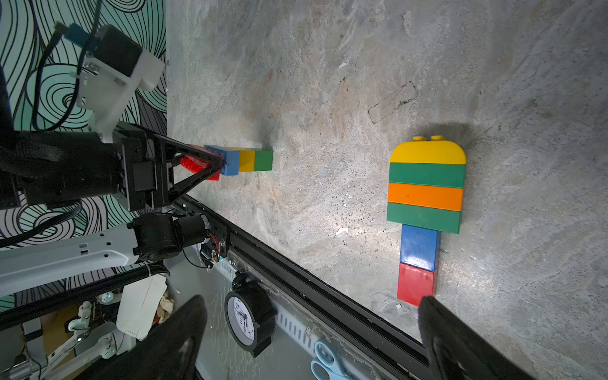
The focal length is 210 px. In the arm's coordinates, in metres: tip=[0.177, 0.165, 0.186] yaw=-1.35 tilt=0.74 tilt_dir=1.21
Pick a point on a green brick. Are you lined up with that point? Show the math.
Green brick: at (429, 218)
Going straight down, the gripper lands at: (402, 231)
Error right in the picture ≈ 0.023 m
Error up in the picture ≈ 0.016 m
Picture right, in the arm's axes = (cos(yaw), sin(yaw)) = (cos(-1.35), sin(-1.35)) = (0.219, -0.976)
Picture up, in the arm's axes = (-sin(yaw), cos(yaw)) = (0.976, 0.219)
Move = error right × picture right + error up × picture up = 0.023 × (0.219, -0.976) + 0.016 × (0.976, 0.219) = (0.021, -0.019) m
Goal = tip + move = (0.177, 0.165) + (0.021, -0.019) = (0.198, 0.146) m
Length of the move = √(0.021² + (-0.019)²) = 0.028 m
Lined up (within 0.02 m)? 0.028 ≥ 0.02, so no
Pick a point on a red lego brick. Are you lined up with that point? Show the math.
Red lego brick: at (416, 280)
Going straight down, the gripper lands at: (402, 231)
Error right in the picture ≈ 0.015 m
Error up in the picture ≈ -0.044 m
Picture right, in the arm's axes = (cos(yaw), sin(yaw)) = (cos(-1.35), sin(-1.35)) = (0.219, -0.976)
Picture up, in the arm's axes = (-sin(yaw), cos(yaw)) = (0.976, 0.219)
Move = error right × picture right + error up × picture up = 0.015 × (0.219, -0.976) + (-0.044) × (0.976, 0.219) = (-0.040, -0.024) m
Goal = tip + move = (0.177, 0.165) + (-0.040, -0.024) = (0.137, 0.141) m
Length of the move = √((-0.040)² + (-0.024)²) = 0.047 m
Lined up (within 0.02 m)? 0.047 ≥ 0.02, so no
